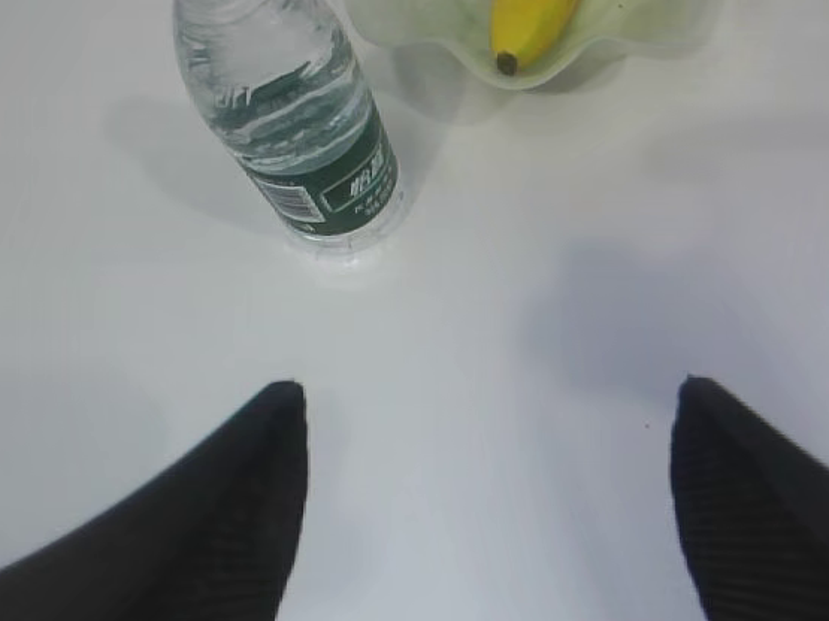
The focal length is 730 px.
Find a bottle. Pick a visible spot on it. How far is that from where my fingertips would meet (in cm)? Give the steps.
Where the fingertips would meet: pixel (489, 431), depth ≈ 12.0 cm
Bottle: pixel (286, 97), depth ≈ 24.4 cm
Forward = object depth - fingertip depth = 24.4 - 12.0 = 12.4 cm
Right of the fingertips ≈ -6.5 cm
Down from the fingertips ≈ -7.8 cm
Straight-line distance = sqrt(forward^2 + right^2 + down^2) = sqrt(12.4^2 + (-6.5)^2 + (-7.8)^2) = 16.0 cm
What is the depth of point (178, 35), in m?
0.230
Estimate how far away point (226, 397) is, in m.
0.322
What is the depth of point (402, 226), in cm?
35.1
